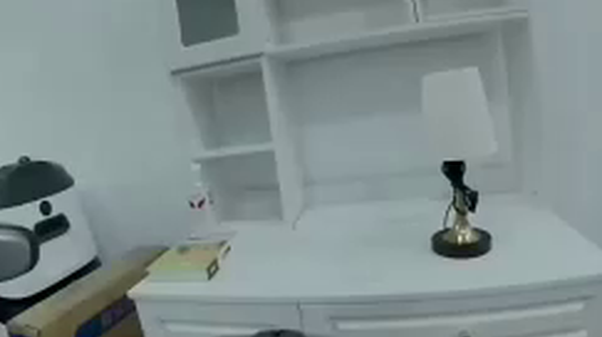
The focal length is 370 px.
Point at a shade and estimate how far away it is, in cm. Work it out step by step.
Pixel: (459, 127)
Endpoints: (427, 122), (488, 110)
Size in the image = √((488 − 427)² + (122 − 110)²) = 62 px
Physical size ≈ 12.4 cm
Distance from the camera = focal length × physical size ÷ size in the image = 370 × 12.4 ÷ 62 = 74.0 cm
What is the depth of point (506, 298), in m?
0.582
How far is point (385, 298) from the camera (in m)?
0.644
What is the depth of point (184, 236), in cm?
142.4
